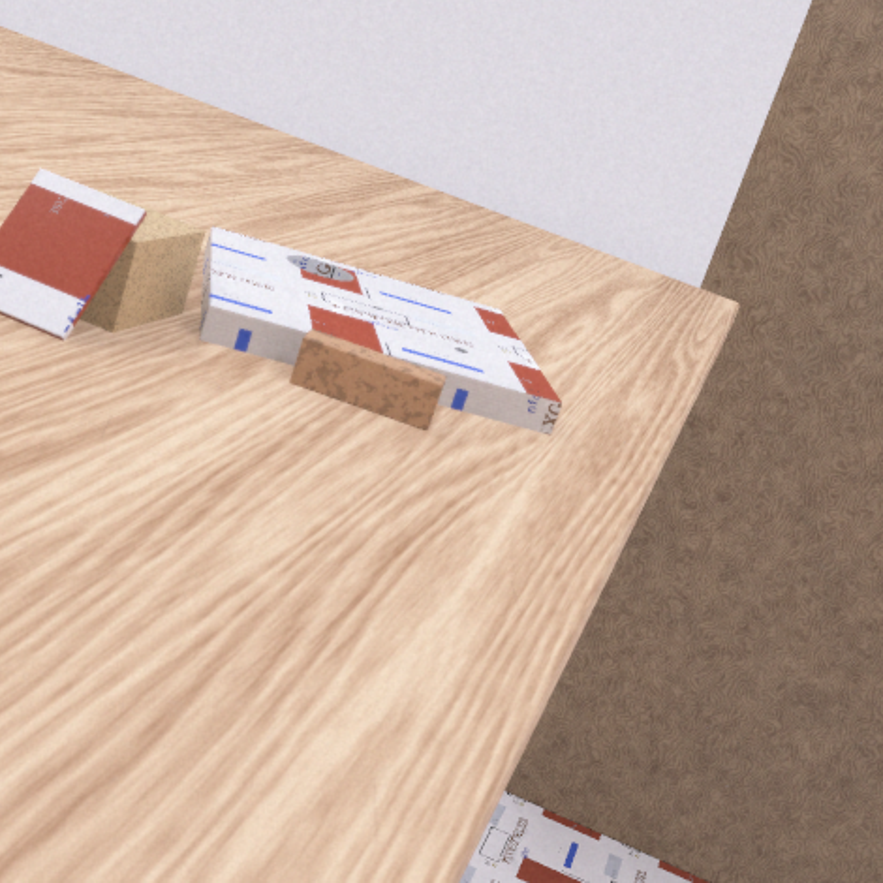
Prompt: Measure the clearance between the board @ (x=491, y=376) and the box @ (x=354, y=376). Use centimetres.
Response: 1.3

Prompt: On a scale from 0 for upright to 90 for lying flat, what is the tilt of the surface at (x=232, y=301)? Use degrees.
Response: 89

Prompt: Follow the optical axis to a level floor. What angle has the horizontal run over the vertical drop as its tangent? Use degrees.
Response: 73

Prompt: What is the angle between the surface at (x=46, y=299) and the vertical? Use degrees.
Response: 40

